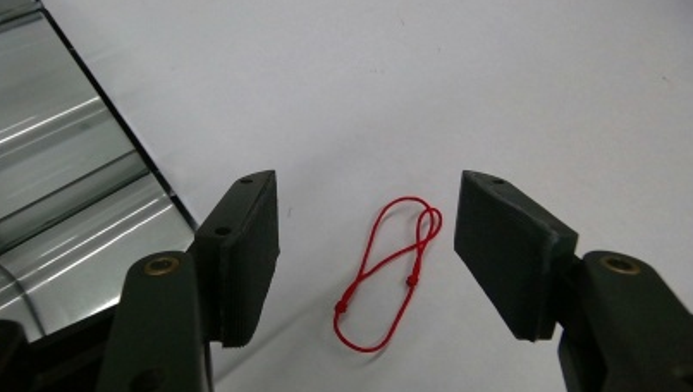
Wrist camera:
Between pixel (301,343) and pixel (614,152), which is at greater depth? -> My answer is pixel (614,152).
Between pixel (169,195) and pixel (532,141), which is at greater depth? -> My answer is pixel (532,141).
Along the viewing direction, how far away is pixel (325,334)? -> Somewhere near 135 mm.
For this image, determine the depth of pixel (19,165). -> 152 mm, roughly.
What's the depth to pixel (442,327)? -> Around 141 mm.
